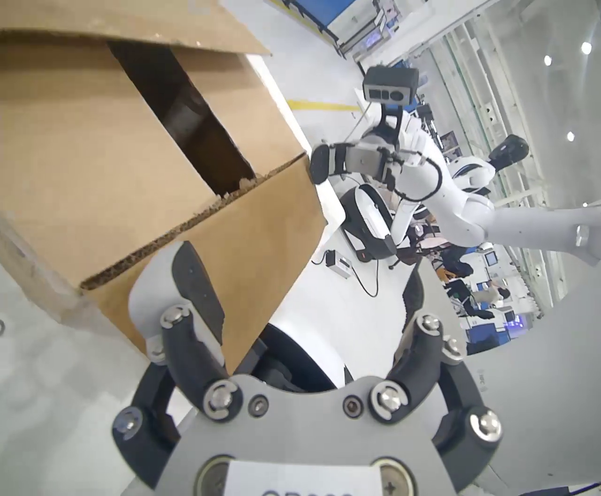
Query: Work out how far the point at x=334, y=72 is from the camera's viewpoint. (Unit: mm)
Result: The camera is 3636 mm from the point at x=334, y=72.
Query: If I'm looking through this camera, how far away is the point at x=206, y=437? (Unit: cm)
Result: It's about 5.3 cm away.
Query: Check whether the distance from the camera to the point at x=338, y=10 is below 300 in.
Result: Yes.
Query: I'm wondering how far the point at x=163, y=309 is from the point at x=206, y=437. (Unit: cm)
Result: Close to 4.7 cm.
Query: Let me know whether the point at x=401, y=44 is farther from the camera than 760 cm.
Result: No.
